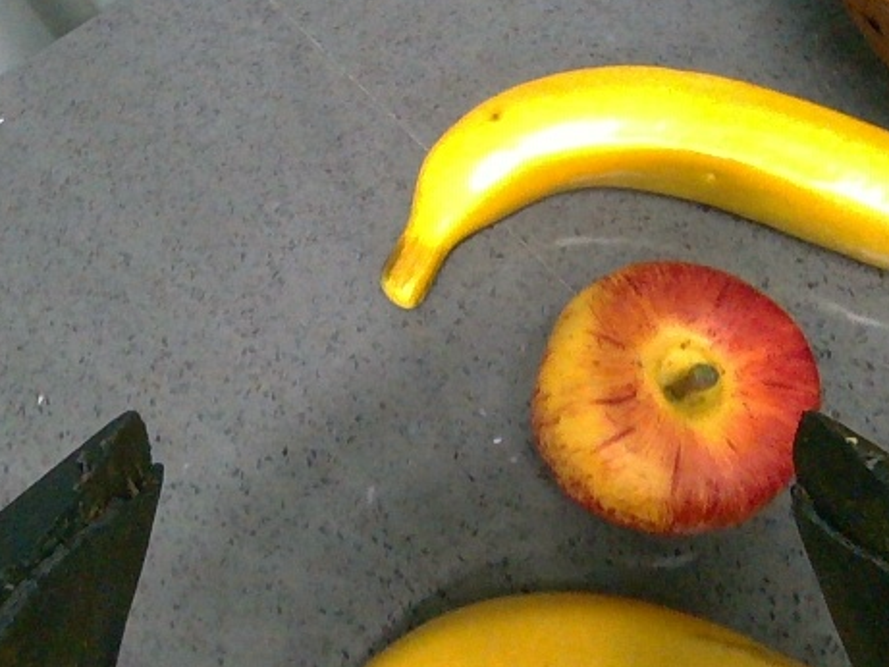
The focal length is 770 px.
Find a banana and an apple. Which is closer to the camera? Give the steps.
Banana: pixel (776, 159), depth ≈ 23.4 cm
Apple: pixel (677, 376), depth ≈ 18.9 cm
Comparison: 18.9 < 23.4
Closer: apple
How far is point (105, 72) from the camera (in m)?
0.360
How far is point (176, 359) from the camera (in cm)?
27.6
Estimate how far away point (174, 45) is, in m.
0.361
